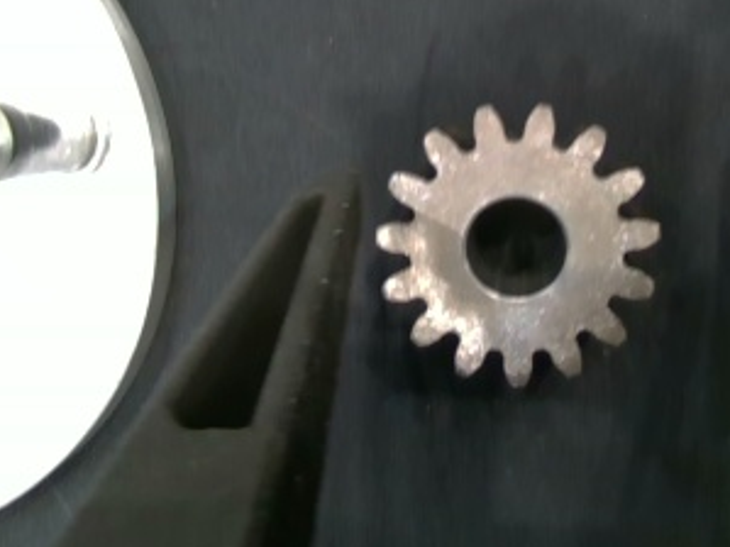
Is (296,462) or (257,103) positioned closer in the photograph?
(296,462)

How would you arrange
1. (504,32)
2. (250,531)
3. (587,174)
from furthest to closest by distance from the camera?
(504,32) → (587,174) → (250,531)

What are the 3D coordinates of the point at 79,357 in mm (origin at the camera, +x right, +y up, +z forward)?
(-51, -15, 153)

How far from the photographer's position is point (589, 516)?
0.482ft

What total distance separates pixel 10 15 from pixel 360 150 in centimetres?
6.4

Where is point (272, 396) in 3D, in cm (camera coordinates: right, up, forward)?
(-0.9, -1.2, 8.3)

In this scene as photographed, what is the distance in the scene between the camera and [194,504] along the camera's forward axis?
0.07 meters

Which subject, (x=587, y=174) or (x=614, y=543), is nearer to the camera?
(x=587, y=174)

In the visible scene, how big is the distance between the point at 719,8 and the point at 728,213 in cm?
3.5

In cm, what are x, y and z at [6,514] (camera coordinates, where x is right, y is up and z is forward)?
(-7.0, -4.7, 17.2)

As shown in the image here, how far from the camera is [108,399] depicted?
0.508 ft

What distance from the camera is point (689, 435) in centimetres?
14.0

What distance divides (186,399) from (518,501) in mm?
85

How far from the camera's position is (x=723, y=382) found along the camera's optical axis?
0.14 meters

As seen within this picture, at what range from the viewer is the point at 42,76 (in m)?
0.14

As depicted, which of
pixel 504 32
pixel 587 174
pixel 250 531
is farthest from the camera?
pixel 504 32

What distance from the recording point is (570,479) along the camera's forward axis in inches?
5.76

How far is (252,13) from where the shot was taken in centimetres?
14.1

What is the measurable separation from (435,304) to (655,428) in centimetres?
5.4

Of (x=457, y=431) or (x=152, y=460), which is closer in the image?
(x=152, y=460)

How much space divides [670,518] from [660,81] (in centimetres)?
8.0

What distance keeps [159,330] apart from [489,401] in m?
0.06

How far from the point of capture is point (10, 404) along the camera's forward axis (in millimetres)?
158
